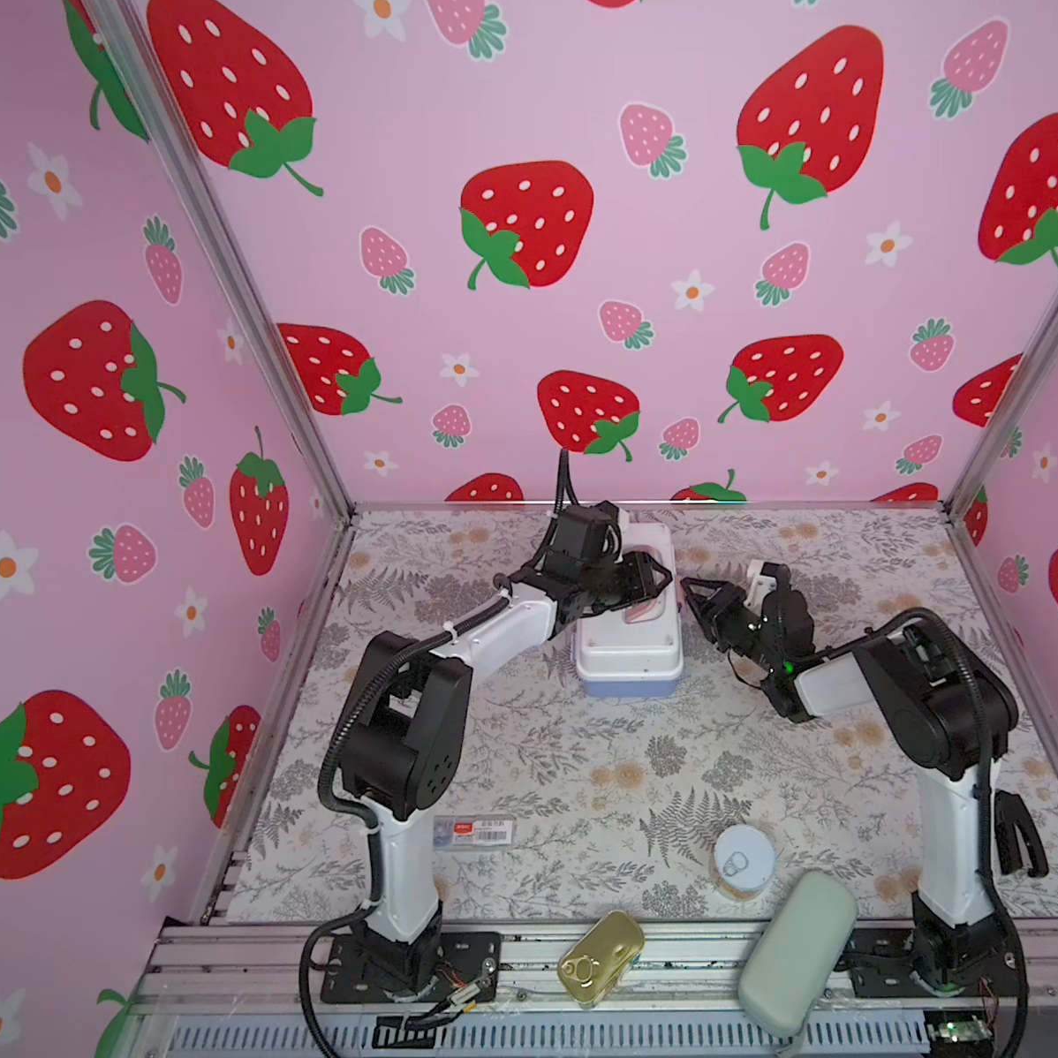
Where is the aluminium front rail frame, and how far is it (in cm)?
(215, 987), 75.1 cm
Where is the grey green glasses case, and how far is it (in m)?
(792, 963), 0.730 m
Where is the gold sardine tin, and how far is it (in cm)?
(600, 959), 72.2 cm
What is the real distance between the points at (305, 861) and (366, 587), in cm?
44.9
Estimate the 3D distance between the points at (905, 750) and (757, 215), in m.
0.708
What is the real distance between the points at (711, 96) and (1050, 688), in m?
0.982
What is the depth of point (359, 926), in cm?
64.5
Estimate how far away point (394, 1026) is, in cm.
72.8
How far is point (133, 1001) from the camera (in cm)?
74.1
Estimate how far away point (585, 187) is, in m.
0.848
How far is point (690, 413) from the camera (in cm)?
113.5
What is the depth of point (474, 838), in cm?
83.6
